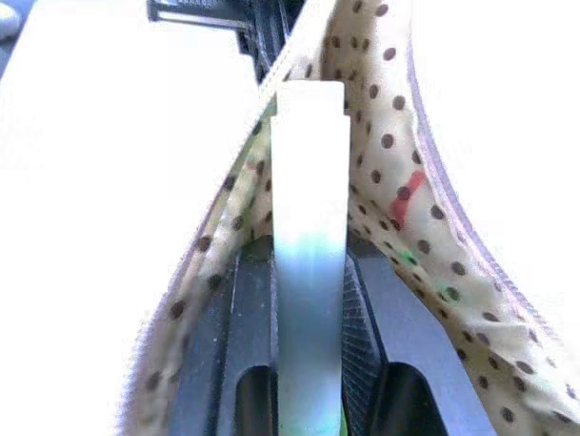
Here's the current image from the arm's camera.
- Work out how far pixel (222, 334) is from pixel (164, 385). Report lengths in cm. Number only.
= 2.3
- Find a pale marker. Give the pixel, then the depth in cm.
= (310, 274), 7.8 cm
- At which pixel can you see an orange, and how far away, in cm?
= not in frame
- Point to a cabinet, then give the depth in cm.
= not found
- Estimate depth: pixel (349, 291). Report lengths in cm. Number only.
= 7.7
